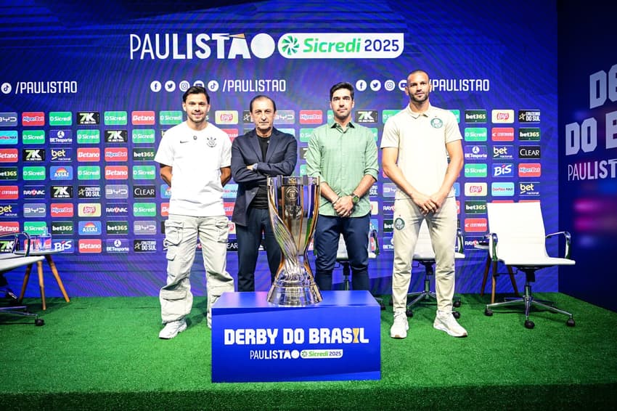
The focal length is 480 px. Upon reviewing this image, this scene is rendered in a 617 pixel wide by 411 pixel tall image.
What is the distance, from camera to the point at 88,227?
4.77 m

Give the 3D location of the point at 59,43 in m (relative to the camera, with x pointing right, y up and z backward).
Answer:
(-2.44, 1.59, -4.75)

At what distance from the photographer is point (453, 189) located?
3.15 metres

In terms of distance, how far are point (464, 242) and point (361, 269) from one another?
6.06 feet

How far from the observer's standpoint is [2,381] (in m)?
2.37

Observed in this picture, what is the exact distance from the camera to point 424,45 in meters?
4.79

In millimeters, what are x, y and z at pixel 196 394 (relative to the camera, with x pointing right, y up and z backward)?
(-503, -848, -2168)

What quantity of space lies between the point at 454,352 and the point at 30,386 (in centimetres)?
222

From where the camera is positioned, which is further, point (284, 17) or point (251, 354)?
point (284, 17)

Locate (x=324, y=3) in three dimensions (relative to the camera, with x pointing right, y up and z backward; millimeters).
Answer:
(160, 1979, -4750)

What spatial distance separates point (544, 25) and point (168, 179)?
156 inches

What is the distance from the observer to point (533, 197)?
481cm

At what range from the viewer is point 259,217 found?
134 inches

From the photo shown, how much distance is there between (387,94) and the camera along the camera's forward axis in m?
4.79

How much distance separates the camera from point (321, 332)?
2176 millimetres

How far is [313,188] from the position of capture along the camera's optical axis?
2.22 metres

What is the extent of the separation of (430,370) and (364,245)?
0.99 m

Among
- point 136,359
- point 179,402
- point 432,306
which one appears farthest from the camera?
point 432,306

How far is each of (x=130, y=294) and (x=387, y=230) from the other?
263 cm

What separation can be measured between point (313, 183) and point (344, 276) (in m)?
2.53

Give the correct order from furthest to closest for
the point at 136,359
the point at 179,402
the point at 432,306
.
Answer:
the point at 432,306
the point at 136,359
the point at 179,402

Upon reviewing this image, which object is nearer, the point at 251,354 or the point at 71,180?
the point at 251,354

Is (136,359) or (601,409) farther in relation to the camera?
(136,359)
